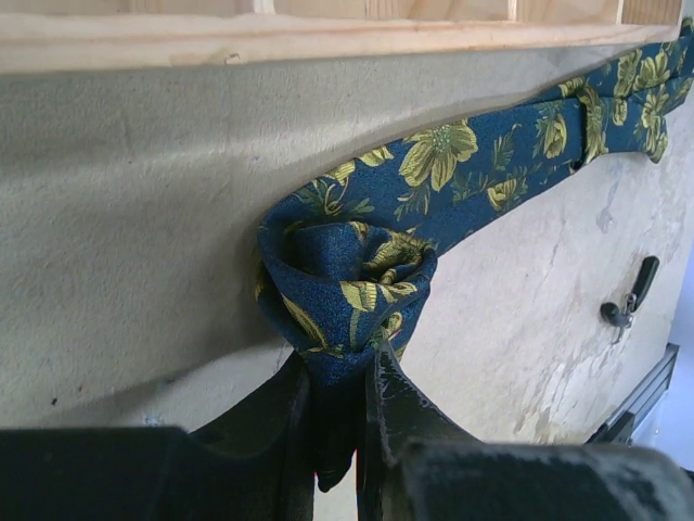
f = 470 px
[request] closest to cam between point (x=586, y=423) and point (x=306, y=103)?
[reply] point (x=306, y=103)
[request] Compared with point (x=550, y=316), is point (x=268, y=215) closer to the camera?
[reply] yes
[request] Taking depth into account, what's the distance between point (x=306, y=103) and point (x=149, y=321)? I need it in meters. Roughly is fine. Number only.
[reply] 0.08
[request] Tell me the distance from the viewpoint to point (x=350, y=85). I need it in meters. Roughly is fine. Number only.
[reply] 0.16
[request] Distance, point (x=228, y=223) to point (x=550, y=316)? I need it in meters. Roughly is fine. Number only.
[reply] 0.26
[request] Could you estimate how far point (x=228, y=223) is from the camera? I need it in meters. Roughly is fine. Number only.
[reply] 0.14
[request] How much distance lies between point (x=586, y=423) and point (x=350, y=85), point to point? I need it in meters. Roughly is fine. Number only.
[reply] 0.44
